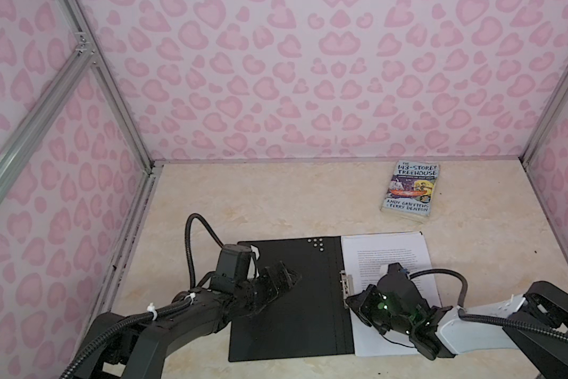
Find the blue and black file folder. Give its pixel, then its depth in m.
(299, 322), 0.906 m
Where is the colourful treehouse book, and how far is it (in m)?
(411, 193), 1.121 m
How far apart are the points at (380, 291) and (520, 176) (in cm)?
73.9
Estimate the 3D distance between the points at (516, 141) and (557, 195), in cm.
19.9
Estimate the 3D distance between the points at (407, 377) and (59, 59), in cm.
101.4
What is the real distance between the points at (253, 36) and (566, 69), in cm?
80.4
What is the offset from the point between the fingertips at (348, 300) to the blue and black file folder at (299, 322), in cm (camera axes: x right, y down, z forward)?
-11.1, 4.7, -1.1
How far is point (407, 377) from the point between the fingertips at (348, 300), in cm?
19.9
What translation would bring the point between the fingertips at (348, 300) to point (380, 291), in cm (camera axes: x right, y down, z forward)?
4.4, -6.7, -19.0
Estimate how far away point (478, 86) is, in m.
1.08
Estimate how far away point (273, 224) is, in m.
1.09
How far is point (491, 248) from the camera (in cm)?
103.4
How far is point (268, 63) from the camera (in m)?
1.02
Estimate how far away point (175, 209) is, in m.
1.12
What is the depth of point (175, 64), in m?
1.02
